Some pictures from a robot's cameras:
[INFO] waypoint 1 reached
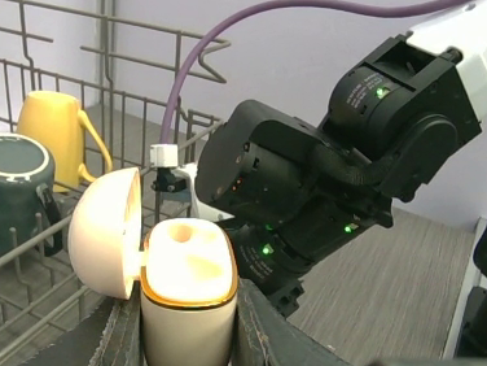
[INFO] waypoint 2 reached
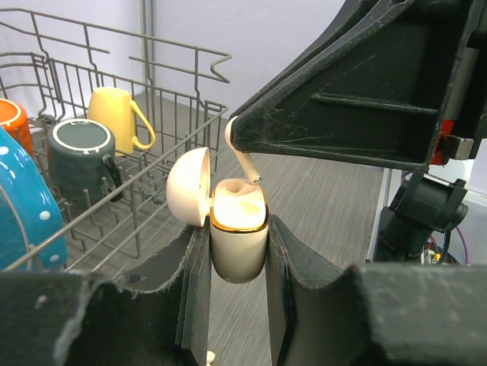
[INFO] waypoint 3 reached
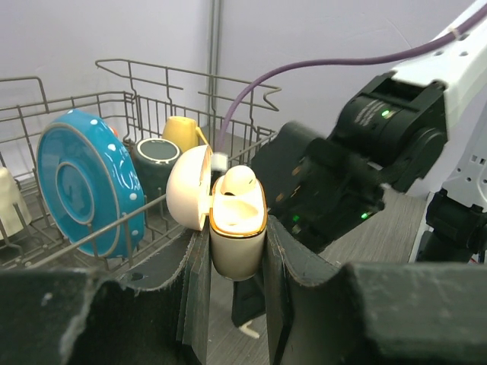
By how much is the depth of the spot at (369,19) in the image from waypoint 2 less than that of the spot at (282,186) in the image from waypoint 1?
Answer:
19.3 centimeters
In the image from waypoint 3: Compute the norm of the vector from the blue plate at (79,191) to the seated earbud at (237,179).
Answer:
29.9 centimeters
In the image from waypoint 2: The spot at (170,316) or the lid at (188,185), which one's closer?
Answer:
the spot at (170,316)
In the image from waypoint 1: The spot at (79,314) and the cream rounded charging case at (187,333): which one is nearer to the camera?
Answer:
the cream rounded charging case at (187,333)
